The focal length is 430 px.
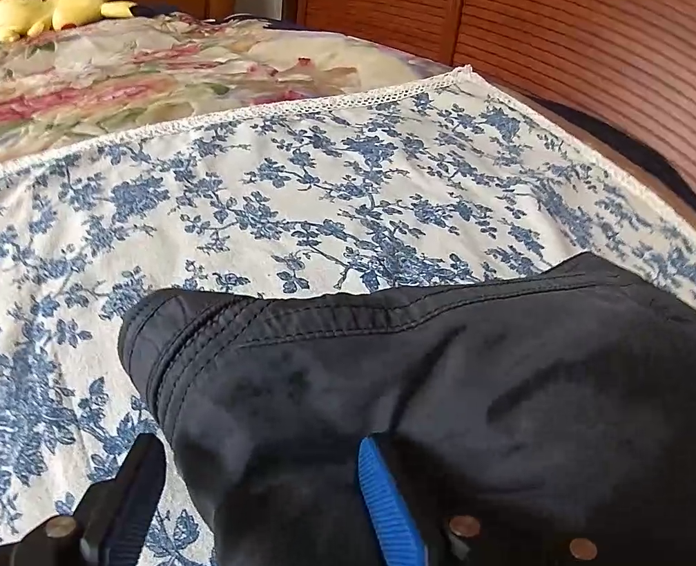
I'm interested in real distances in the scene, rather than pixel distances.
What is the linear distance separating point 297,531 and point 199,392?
0.156 ft

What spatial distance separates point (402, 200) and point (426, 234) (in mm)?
50

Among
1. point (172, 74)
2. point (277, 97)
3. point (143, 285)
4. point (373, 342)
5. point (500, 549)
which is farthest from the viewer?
point (172, 74)

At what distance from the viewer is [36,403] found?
14.4 cm

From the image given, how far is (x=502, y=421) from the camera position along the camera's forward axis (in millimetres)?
104

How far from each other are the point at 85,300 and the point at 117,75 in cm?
66.8

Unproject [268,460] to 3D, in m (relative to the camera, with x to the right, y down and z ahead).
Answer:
(-0.019, 0.045, 0.099)

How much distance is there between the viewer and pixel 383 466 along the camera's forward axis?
90 millimetres

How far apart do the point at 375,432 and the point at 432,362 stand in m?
0.026

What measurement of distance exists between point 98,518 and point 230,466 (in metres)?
0.041

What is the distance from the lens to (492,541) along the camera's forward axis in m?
0.070

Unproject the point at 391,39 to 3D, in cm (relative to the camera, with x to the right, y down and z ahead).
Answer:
(14.6, -65.8, 101.6)

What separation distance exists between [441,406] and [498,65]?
0.915m

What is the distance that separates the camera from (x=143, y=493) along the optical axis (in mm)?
78

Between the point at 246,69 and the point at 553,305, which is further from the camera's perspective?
the point at 246,69

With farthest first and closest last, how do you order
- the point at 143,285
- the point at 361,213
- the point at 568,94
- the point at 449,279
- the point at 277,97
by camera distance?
the point at 568,94
the point at 277,97
the point at 361,213
the point at 449,279
the point at 143,285

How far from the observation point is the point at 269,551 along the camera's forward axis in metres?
0.086

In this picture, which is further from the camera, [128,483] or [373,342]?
[373,342]

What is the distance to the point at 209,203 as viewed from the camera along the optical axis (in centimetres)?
29.2

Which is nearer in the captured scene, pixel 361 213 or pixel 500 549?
pixel 500 549

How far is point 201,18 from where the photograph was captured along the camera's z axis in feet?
4.347

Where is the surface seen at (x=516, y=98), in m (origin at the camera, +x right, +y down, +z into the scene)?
(0.269, -0.284, 0.575)

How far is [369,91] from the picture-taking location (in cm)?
54.2
